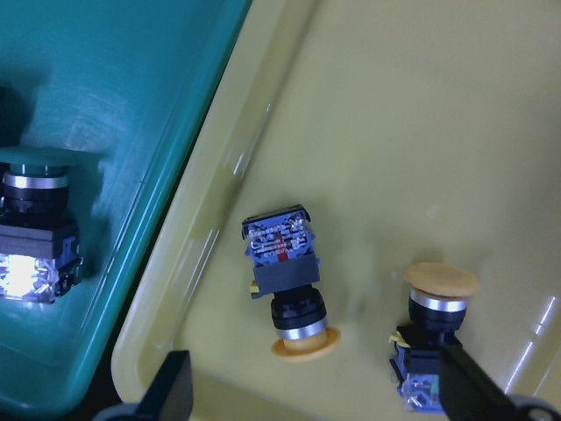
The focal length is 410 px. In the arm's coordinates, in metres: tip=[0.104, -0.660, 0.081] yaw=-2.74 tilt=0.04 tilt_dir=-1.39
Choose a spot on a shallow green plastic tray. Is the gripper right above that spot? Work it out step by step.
Shallow green plastic tray: at (110, 81)
Going straight down, the gripper lands at: (305, 318)
Offset right in the image ~ -0.102 m
Offset up in the image ~ 0.125 m
Image right, in the arm's axes = (cos(yaw), sin(yaw)) = (cos(-2.74), sin(-2.74)) = (-0.920, -0.391)
Image up, in the arm's axes = (-sin(yaw), cos(yaw)) = (0.391, -0.920)
Move = offset right * image right + offset up * image up = -0.102 * (-0.920, -0.391) + 0.125 * (0.391, -0.920) = (0.143, -0.075) m
Goal = tip + move = (0.104, -0.660) + (0.143, -0.075) = (0.247, -0.735) m
Distance to move = sqrt(0.143**2 + (-0.075)**2) = 0.161 m
Lined up (within 0.02 m)? 0.161 >= 0.02, so no
